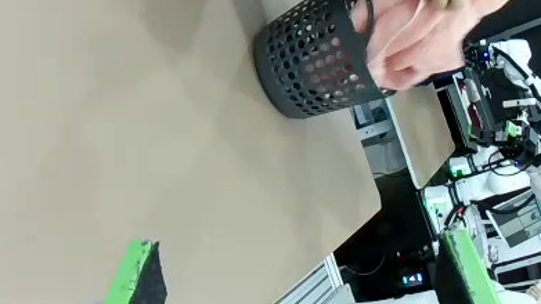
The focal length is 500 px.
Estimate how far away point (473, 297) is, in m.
0.11
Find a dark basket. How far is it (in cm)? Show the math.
Location: (310, 58)
Endpoints: (305, 0), (332, 110)
Span in the image = √((332 − 305)² + (110 − 0)²) = 113 px
True span ≈ 20.1 cm
Distance from the camera = focal length × true span / span in the image = 500 × 20.1 / 113 = 88.9 cm
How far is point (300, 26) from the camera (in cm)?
84.3
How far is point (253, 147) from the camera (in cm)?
80.5
